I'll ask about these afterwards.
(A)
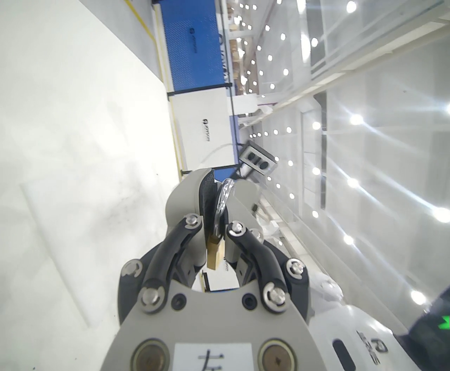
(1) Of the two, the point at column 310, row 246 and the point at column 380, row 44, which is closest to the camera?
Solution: point at column 380, row 44
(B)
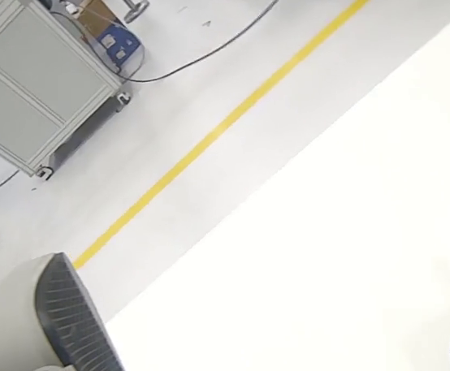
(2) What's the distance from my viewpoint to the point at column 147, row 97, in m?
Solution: 2.87
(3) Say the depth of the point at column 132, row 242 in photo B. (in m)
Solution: 1.89
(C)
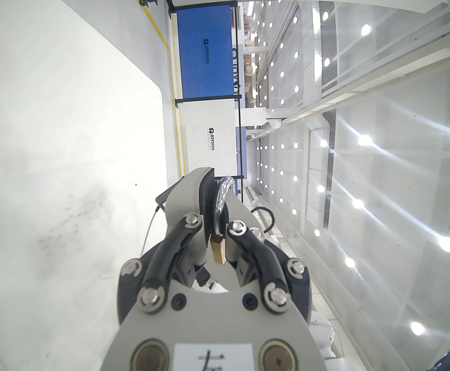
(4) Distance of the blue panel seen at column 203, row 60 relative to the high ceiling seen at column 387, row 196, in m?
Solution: 5.97
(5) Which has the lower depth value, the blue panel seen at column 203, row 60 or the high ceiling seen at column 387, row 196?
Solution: blue panel
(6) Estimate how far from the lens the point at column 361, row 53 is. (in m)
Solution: 4.33
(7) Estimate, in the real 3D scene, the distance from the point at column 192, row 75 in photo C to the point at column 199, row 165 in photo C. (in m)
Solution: 1.54
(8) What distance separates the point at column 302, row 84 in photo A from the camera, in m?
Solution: 6.05
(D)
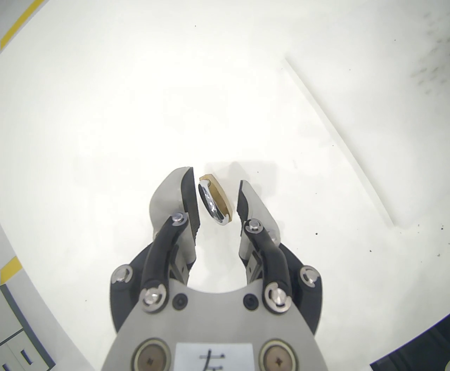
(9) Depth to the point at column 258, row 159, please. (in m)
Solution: 0.17
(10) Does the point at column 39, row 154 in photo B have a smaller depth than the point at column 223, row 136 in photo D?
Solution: No.
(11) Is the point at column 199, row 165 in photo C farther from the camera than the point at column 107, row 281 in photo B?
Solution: Yes.
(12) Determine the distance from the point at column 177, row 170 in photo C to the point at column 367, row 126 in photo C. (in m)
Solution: 5.76
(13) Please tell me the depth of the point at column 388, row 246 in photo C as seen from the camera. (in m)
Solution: 4.67
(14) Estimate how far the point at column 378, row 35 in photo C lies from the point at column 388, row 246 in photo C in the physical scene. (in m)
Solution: 5.89
